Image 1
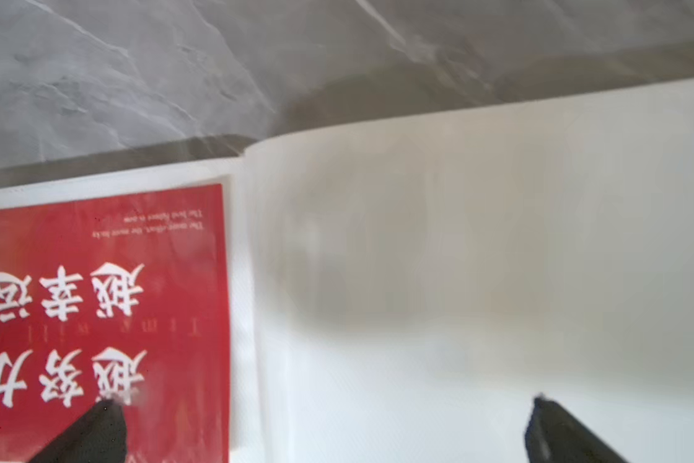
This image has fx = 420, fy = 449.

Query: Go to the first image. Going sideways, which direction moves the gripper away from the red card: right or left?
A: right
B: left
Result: A
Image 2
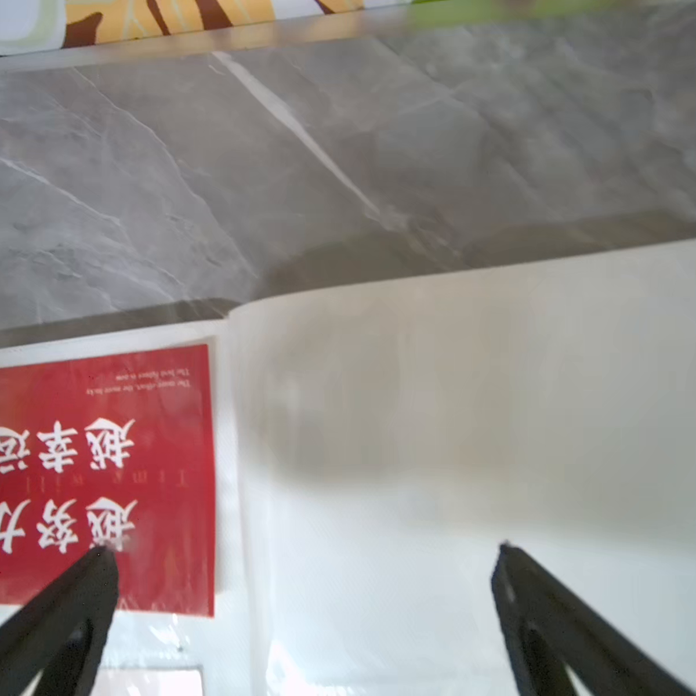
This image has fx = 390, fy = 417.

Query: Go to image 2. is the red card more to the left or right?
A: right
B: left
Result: B
